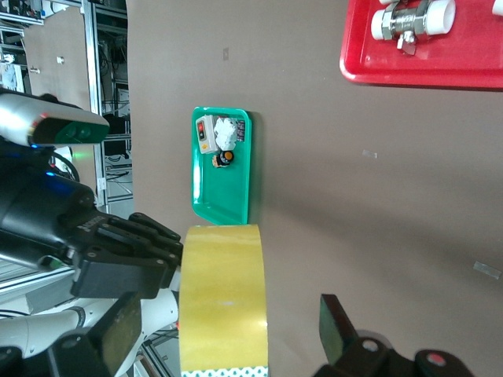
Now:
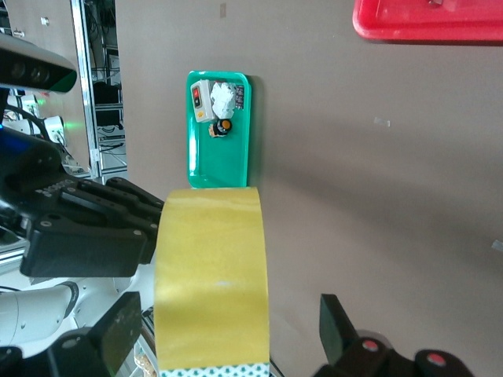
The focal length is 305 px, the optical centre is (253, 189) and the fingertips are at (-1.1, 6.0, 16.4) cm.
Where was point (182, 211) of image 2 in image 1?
[199, 245]
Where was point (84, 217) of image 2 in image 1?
[117, 248]
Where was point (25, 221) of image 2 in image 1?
[71, 252]
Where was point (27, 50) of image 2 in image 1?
[77, 116]
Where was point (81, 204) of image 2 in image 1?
[113, 237]
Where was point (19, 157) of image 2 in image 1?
[66, 199]
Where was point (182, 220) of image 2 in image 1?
[200, 252]
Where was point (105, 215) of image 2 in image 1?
[132, 246]
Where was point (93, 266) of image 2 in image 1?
[126, 289]
